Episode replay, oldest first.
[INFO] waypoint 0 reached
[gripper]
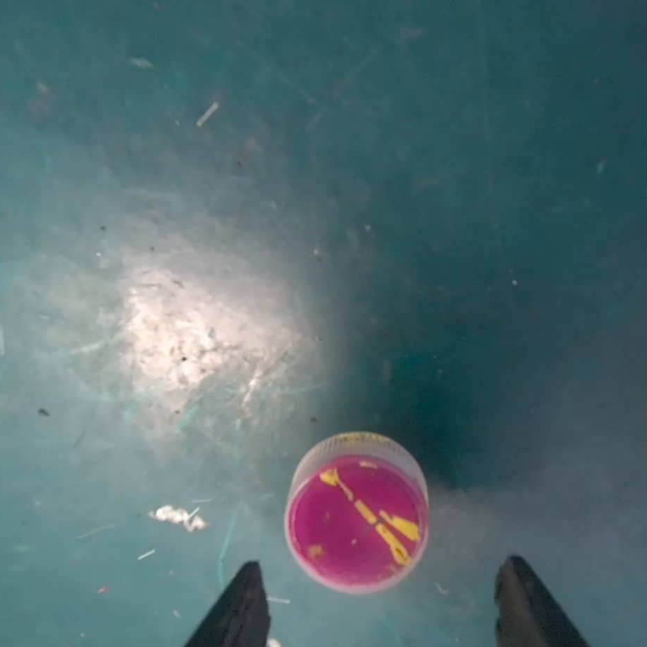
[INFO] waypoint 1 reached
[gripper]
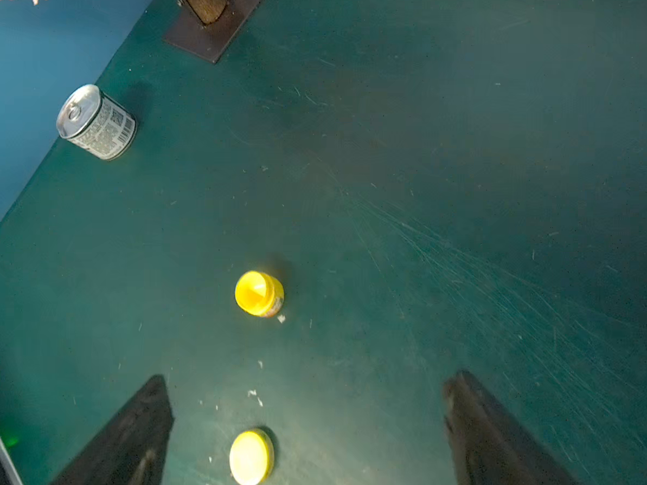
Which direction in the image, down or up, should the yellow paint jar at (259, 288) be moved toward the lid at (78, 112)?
Up

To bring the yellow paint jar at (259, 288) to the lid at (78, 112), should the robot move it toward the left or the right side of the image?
Left

